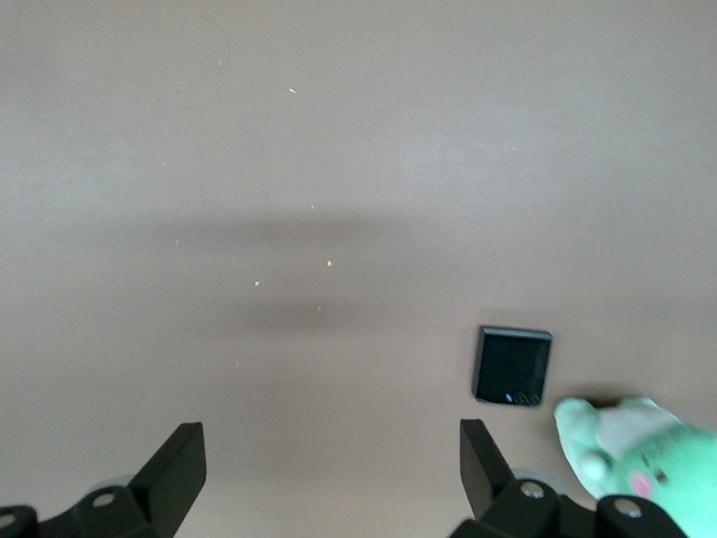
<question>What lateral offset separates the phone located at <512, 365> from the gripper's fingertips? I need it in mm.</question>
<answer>Best guess: 172 mm right.</answer>
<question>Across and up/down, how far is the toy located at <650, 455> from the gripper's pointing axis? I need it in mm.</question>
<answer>You'd move 233 mm right and 100 mm down.</answer>
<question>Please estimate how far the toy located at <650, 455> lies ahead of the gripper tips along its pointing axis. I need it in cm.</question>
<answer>It's 15.2 cm.</answer>
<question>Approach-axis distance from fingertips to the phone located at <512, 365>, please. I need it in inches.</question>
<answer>I'd say 11.1 in.</answer>
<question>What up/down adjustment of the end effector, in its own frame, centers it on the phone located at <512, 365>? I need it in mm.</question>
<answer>Go 73 mm down.</answer>
